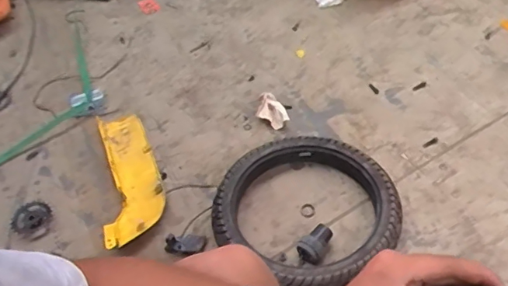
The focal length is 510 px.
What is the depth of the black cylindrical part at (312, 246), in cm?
96.8
